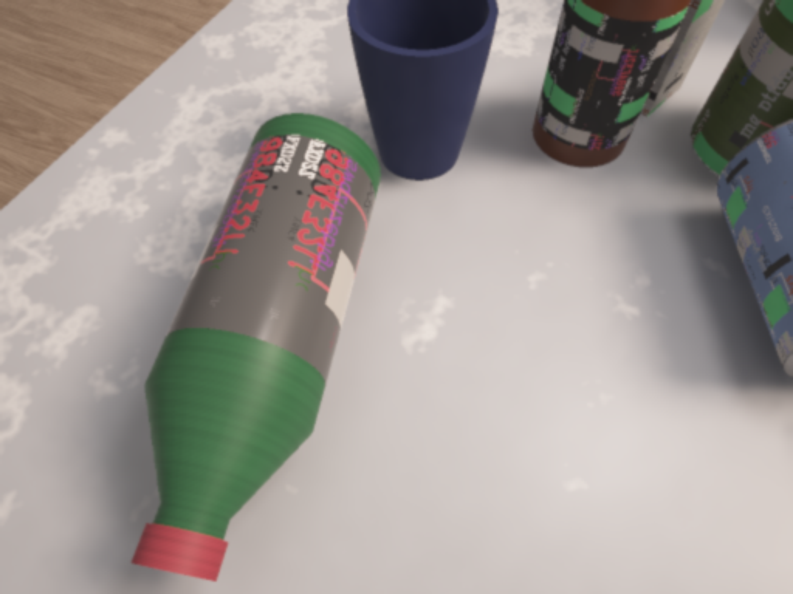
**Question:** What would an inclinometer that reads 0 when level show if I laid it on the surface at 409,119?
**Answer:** about 83°

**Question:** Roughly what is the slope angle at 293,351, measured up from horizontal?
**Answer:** about 47°

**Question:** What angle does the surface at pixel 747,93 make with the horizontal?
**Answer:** about 90°

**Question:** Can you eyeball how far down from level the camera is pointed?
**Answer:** about 59°

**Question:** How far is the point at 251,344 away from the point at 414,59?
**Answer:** about 145 mm

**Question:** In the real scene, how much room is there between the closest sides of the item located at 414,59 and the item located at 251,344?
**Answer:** about 24 mm

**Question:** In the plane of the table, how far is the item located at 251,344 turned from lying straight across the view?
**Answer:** about 79°

